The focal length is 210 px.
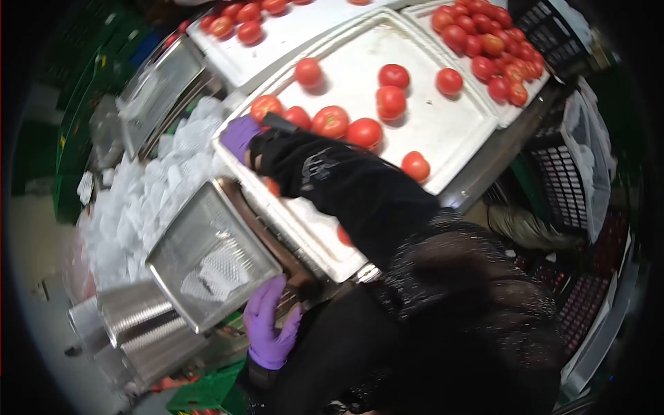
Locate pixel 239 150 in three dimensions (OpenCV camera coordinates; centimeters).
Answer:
(-16.1, -10.2, 33.7)

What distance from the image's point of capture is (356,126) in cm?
38.7

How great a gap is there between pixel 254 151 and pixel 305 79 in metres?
0.21

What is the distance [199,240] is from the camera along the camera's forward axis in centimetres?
38.9

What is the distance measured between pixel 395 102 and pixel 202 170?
0.46 meters

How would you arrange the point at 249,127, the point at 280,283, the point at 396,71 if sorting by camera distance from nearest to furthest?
1. the point at 280,283
2. the point at 249,127
3. the point at 396,71

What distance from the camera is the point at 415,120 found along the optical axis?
431 millimetres

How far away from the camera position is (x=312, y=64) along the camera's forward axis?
1.240 ft

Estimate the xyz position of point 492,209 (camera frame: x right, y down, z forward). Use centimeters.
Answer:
(107.7, 0.8, 112.6)

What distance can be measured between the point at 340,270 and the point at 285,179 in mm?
244

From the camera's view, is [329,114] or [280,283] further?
[329,114]

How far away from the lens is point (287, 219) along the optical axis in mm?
436

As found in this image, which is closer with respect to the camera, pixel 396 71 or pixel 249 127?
pixel 249 127

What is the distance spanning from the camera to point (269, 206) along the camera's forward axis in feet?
1.42

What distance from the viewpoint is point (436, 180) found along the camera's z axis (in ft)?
1.38

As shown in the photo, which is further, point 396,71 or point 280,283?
point 396,71

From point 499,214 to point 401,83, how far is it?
118.2 centimetres

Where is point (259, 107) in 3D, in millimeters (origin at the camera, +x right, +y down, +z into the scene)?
(-151, -209, 388)

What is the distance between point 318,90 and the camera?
41.2 centimetres

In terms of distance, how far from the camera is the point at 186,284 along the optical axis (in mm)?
341

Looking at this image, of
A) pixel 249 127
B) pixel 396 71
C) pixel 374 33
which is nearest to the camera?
pixel 249 127

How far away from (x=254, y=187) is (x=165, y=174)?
27.3 centimetres

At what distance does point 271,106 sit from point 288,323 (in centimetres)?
39.3
